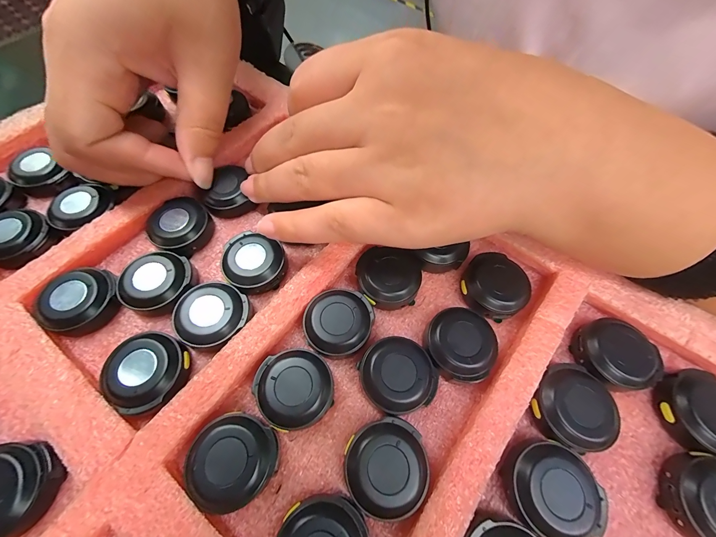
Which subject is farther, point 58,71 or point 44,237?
point 44,237

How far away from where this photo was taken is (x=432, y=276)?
0.494 feet

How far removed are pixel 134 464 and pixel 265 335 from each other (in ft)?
0.19

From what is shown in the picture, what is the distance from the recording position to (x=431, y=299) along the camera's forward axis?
145mm

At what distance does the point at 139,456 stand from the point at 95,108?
0.13m

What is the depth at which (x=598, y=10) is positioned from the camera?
143mm

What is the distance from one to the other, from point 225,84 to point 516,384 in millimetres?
184

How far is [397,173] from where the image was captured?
4.25 inches

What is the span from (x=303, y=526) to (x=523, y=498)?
2.91 inches

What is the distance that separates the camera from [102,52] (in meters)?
0.11

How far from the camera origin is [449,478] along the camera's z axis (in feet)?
0.34

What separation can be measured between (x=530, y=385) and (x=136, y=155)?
0.19m

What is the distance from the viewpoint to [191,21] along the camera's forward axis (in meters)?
0.12

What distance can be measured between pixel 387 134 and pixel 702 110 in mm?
140

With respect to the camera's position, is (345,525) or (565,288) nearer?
(345,525)

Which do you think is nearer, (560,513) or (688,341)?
(560,513)

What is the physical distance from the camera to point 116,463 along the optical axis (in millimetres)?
102

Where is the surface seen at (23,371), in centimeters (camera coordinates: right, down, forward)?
(-12.7, 3.9, 11.5)

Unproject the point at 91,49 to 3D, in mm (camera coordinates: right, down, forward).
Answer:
(-97, -80, 109)

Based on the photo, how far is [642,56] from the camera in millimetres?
139

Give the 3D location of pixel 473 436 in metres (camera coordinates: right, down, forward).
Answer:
(0.042, 0.061, 0.110)
